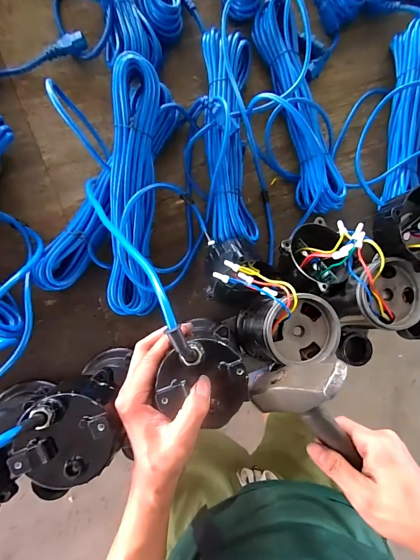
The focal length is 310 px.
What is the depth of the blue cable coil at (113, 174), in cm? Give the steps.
Edge pixels: (120, 56), (132, 315)
True size: about 37.8 cm
Size in pixels = sqrt((132 - 120)^2 + (315 - 56)^2) = 259 px
Distance = focal length * true size / size in pixels = 310 * 37.8 / 259 = 45.2 cm
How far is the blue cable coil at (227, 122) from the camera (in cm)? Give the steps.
Edge pixels: (219, 30), (230, 239)
True size: about 33.0 cm
Size in pixels = sqrt((230 - 219)^2 + (239 - 30)^2) = 209 px
Distance = focal length * true size / size in pixels = 310 * 33.0 / 209 = 48.9 cm
